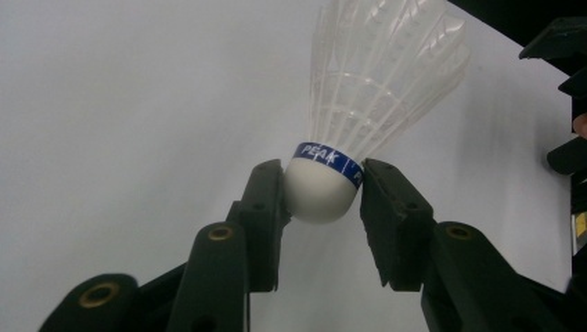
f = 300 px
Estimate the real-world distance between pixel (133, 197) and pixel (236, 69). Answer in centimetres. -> The distance is about 11.2 centimetres.
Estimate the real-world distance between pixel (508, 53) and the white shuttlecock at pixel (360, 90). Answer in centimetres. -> The distance is about 34.0 centimetres.
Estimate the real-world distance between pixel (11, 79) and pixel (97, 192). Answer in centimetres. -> The distance is about 8.4 centimetres.
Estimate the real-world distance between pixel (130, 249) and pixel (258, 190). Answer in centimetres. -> The distance is about 10.2 centimetres.
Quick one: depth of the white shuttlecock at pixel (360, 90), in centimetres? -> 9.1 centimetres from the camera.
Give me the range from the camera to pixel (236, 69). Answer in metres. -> 0.216 metres.
